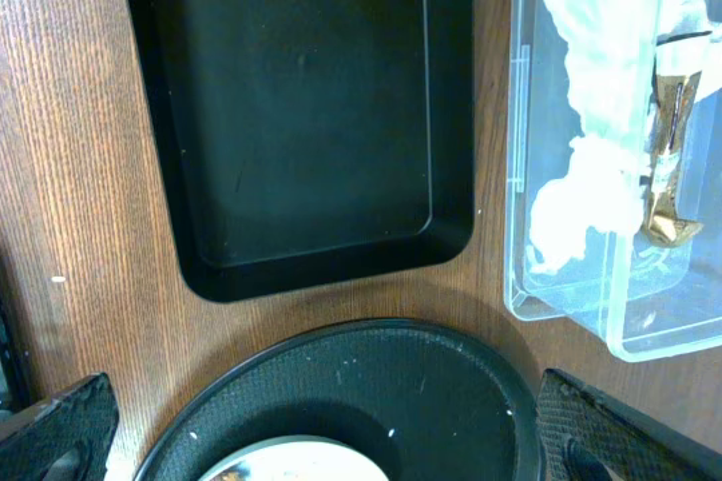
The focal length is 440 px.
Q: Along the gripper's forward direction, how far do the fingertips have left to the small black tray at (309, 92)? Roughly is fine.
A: Approximately 9 inches.
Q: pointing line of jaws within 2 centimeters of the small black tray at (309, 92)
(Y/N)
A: N.
